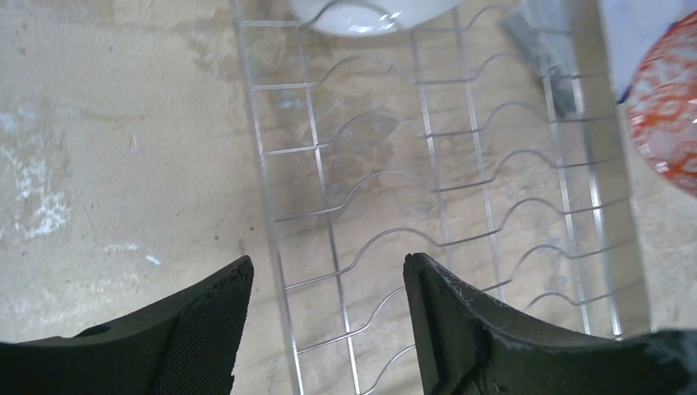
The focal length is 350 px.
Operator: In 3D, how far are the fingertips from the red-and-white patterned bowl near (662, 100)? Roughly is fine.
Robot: 219 millimetres
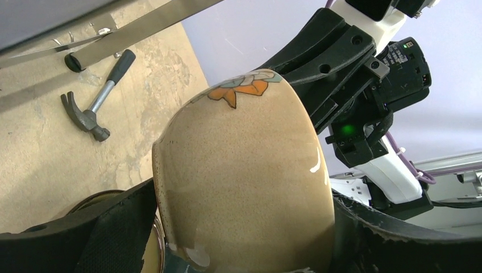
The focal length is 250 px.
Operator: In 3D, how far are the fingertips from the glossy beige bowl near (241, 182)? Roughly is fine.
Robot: 61 millimetres
